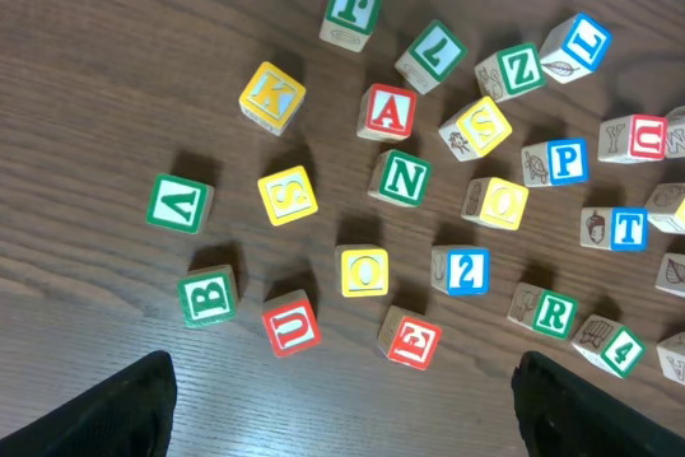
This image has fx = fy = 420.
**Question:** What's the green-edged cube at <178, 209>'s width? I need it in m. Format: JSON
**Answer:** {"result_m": 0.032}

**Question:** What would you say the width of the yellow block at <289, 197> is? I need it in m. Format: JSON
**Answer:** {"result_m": 0.030}

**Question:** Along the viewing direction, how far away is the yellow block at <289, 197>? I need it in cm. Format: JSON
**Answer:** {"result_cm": 25.2}

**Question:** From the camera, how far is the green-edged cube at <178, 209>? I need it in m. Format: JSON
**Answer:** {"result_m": 0.242}

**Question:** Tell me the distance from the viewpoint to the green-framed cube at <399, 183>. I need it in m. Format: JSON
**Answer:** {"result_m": 0.263}

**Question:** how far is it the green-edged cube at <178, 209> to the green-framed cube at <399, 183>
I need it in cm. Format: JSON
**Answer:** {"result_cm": 13.5}

